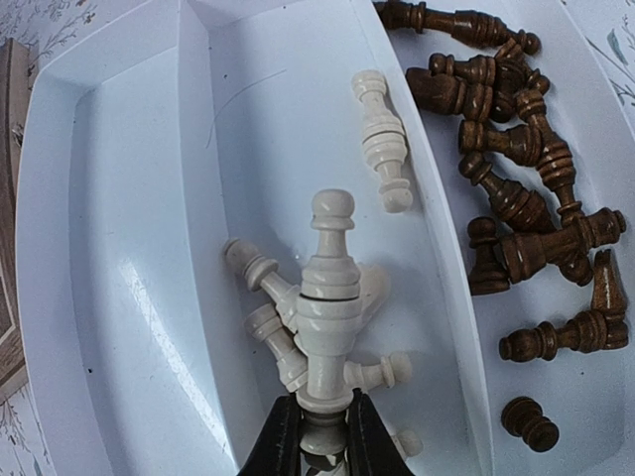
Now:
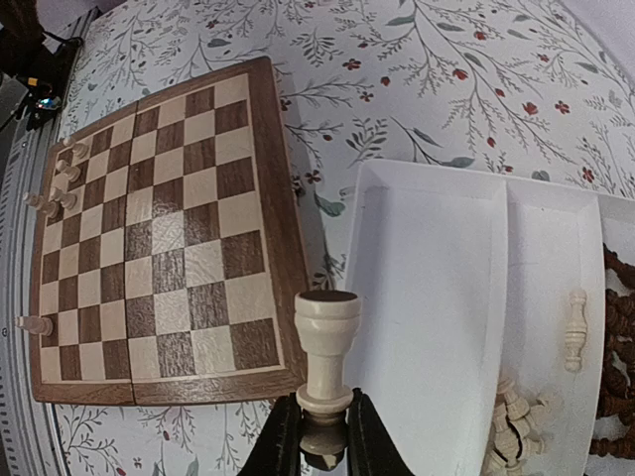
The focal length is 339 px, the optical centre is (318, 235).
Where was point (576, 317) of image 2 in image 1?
[372, 112]
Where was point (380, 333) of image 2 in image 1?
[98, 252]
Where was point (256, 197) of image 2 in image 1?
out of view
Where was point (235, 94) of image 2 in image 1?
out of view
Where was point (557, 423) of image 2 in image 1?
[419, 318]
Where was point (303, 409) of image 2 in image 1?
on the gripper
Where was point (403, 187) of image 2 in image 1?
[106, 78]
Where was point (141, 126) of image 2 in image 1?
out of view
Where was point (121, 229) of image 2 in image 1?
out of view
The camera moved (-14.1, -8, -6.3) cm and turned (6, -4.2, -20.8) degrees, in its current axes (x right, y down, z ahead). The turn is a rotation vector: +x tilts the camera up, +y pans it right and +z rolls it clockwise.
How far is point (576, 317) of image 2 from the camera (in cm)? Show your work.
Match in image 1: (372, 112)
Lens distortion: too large to triangulate
Estimated depth ≈ 18.6 cm
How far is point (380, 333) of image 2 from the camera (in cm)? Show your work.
Match in image 1: (98, 252)
Lens distortion: too large to triangulate
Estimated depth ≈ 21.8 cm
